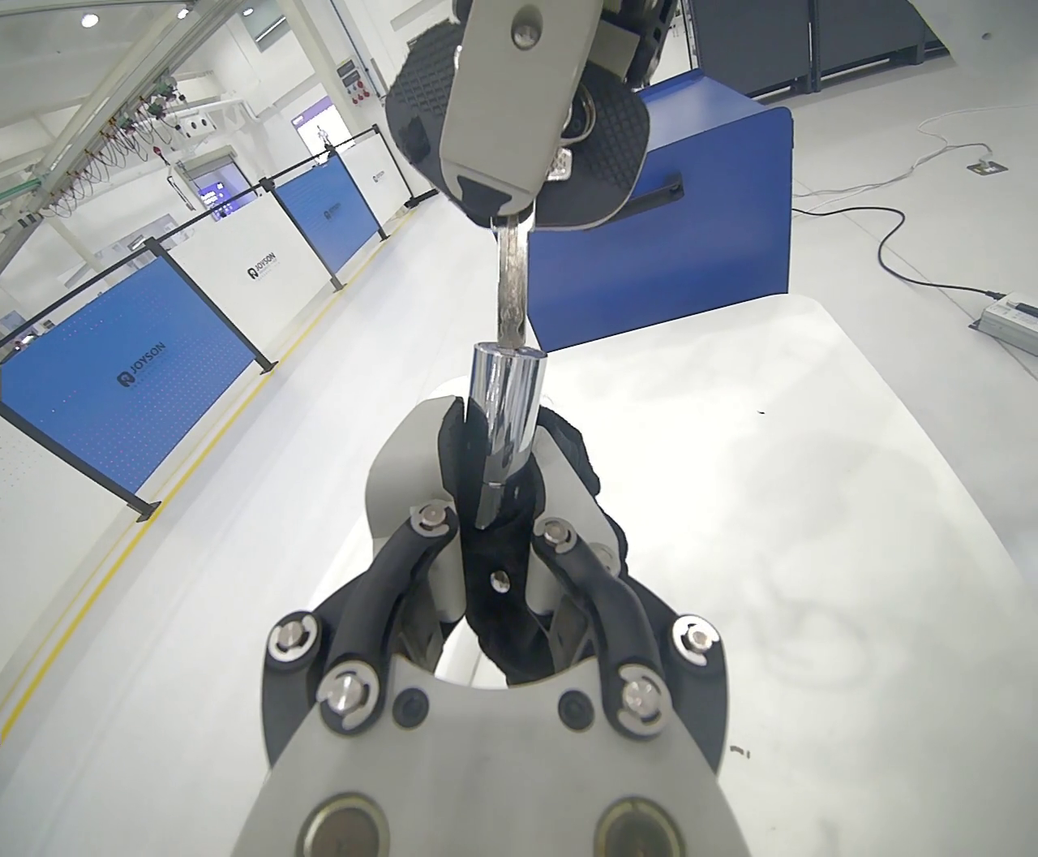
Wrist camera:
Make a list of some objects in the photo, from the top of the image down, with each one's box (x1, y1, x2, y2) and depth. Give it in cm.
- dark gray cabinet: [690, 0, 812, 95]; 271.0 cm
- blue box: [528, 71, 793, 351]; 53.9 cm
- white partition panel: [339, 134, 410, 225]; 506.8 cm
- blue partition panel: [276, 156, 379, 272]; 421.4 cm
- white partition panel: [170, 195, 329, 349]; 331.4 cm
- blue partition panel: [0, 258, 254, 491]; 226.0 cm

